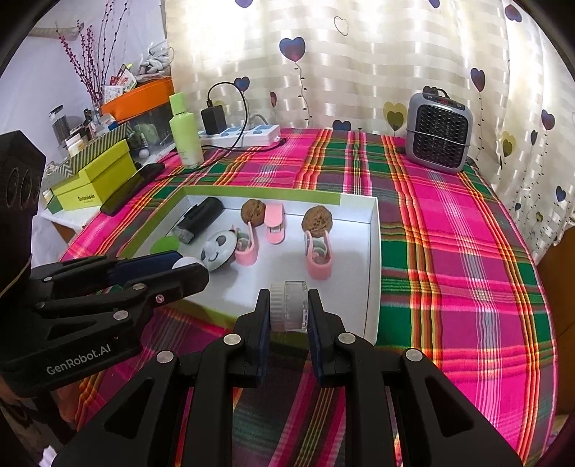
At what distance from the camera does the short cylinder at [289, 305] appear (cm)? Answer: Depth: 10.2 centimetres.
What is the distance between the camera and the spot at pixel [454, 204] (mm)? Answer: Maybe 243 millimetres.
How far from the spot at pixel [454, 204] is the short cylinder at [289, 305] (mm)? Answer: approx 286 millimetres
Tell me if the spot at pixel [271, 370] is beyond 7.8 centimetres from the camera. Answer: Yes.
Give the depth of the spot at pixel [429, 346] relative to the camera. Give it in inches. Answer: It's 5.1 inches away.
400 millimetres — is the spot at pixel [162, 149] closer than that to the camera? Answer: No.
